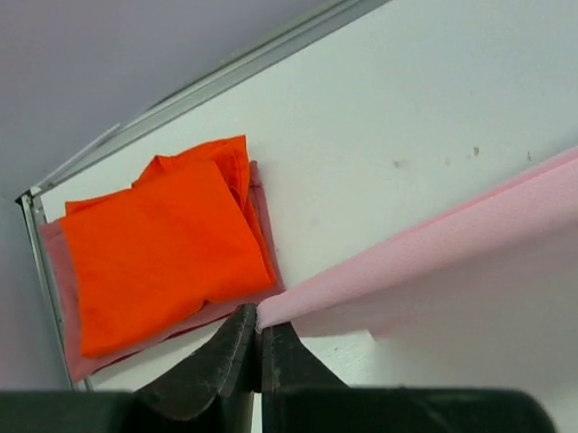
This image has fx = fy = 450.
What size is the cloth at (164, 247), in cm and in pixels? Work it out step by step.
Real size ≈ 28.6 cm
Opposite edges: (59, 293), (263, 205)
Size in the image = √((263 - 59)² + (293 - 205)²) = 222 px
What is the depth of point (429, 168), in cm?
56.0
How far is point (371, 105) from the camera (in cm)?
61.4
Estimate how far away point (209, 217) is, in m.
0.500
